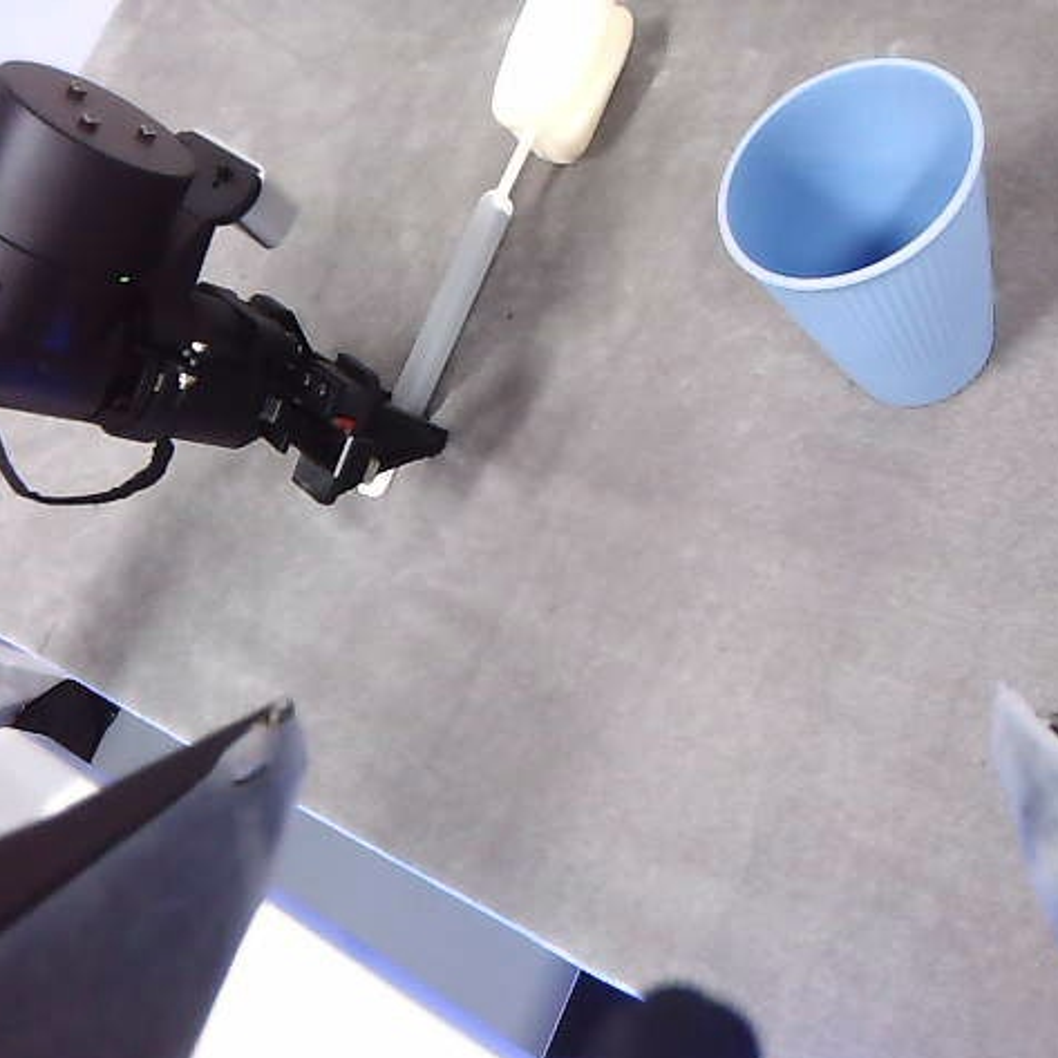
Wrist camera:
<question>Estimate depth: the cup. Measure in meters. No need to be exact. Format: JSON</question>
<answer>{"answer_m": 0.37}</answer>
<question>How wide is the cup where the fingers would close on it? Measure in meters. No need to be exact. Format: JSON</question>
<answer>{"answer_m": 0.08}</answer>
